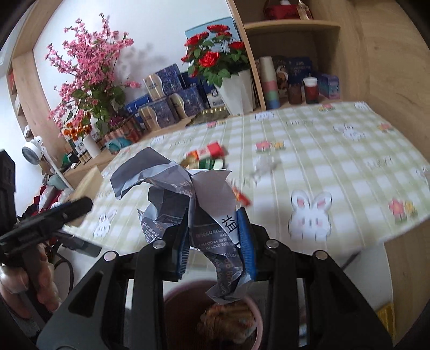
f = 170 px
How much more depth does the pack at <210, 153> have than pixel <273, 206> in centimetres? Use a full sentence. Behind pixel <273, 206>, at a greater camera distance, sits the pack at <210, 153>, by 14.9 centimeters.
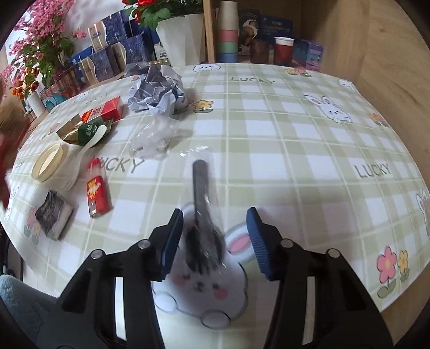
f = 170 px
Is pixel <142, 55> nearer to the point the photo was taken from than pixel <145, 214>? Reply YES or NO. NO
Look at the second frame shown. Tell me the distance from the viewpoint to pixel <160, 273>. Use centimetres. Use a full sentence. The estimated depth of pixel <160, 273> from the camera is 6.1 centimeters.
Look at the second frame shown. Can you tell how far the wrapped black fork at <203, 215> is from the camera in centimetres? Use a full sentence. Looking through the camera, the wrapped black fork at <203, 215> is about 13.1 centimeters away.
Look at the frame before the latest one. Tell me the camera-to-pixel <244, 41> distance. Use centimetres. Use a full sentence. Pixel <244, 41> is at a depth of 45.4 centimeters.
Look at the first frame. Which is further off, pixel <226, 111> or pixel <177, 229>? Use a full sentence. Of pixel <226, 111> and pixel <177, 229>, the more remote from the camera is pixel <226, 111>.
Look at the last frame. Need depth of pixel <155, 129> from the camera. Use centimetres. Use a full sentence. Pixel <155, 129> has a depth from the camera of 18.2 centimeters.
